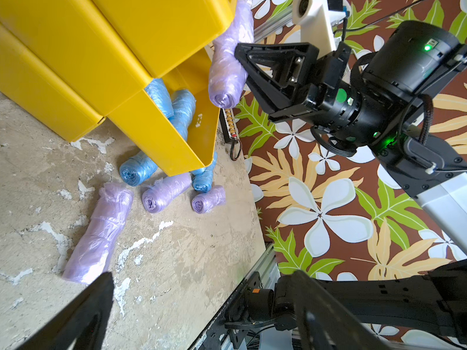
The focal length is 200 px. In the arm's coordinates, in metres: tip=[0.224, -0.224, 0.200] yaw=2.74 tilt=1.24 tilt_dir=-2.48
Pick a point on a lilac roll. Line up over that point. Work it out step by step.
Lilac roll: at (88, 262)
Where the gripper would land: (45, 285)
Offset right in the image ≈ 0.020 m
Offset up in the image ≈ 0.018 m
Image right, in the arm's axes = (cos(yaw), sin(yaw)) = (cos(2.74), sin(2.74)) = (-0.920, 0.391)
Image up, in the arm's axes = (-sin(yaw), cos(yaw)) = (-0.391, -0.920)
Move = offset right · image right + offset up · image up = 0.020 · (-0.920, 0.391) + 0.018 · (-0.391, -0.920) = (-0.025, -0.009) m
Goal = tip + move = (0.224, -0.224) + (-0.025, -0.009) = (0.199, -0.233) m
Length of the move = √((-0.025)² + (-0.009)²) = 0.027 m
Lined up before the move (within 0.02 m)? 0.027 ≥ 0.02, so no
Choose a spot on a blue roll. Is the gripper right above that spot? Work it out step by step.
Blue roll: at (202, 179)
Where the gripper would land: (45, 285)
Offset right in the image ≈ 0.210 m
Offset up in the image ≈ 0.184 m
Image right, in the arm's axes = (cos(yaw), sin(yaw)) = (cos(2.74), sin(2.74)) = (-0.920, 0.391)
Image up, in the arm's axes = (-sin(yaw), cos(yaw)) = (-0.391, -0.920)
Move = offset right · image right + offset up · image up = 0.210 · (-0.920, 0.391) + 0.184 · (-0.391, -0.920) = (-0.265, -0.087) m
Goal = tip + move = (0.224, -0.224) + (-0.265, -0.087) = (-0.041, -0.311) m
Length of the move = √((-0.265)² + (-0.087)²) = 0.279 m
Lined up (within 0.02 m)? 0.279 ≥ 0.02, so no
